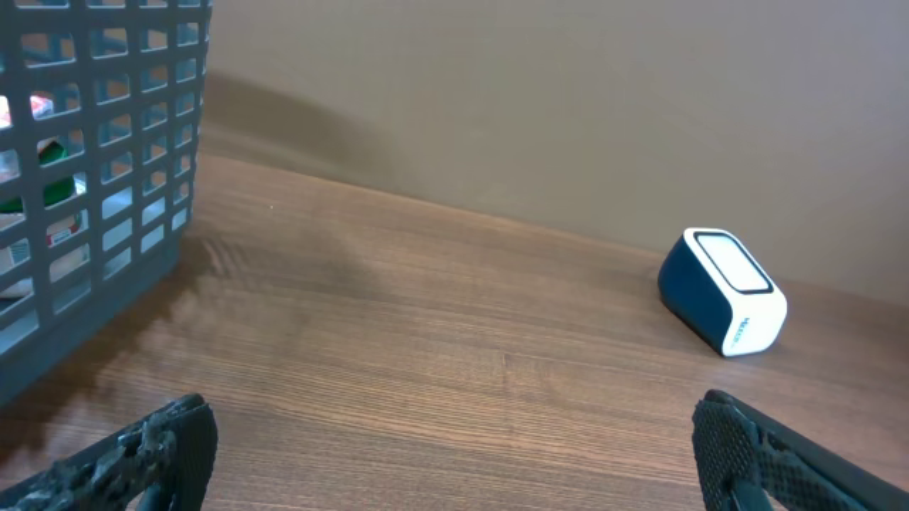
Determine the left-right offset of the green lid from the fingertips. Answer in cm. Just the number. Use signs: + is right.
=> -20.4
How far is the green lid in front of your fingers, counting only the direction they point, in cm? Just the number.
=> 15.7
